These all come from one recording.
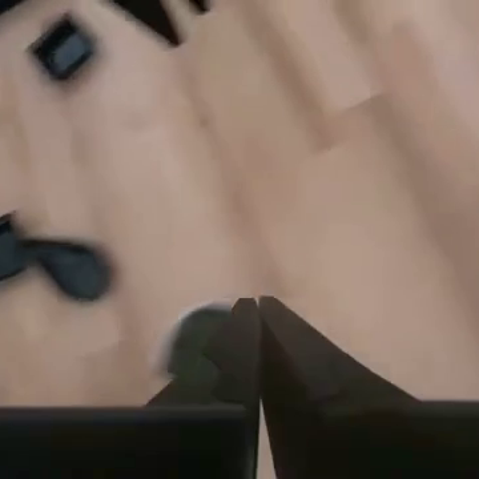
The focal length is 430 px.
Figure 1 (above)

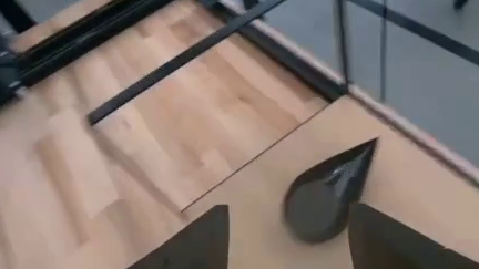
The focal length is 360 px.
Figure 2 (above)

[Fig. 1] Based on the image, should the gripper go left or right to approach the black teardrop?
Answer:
left
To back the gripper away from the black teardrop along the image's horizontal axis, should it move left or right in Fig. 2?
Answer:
left
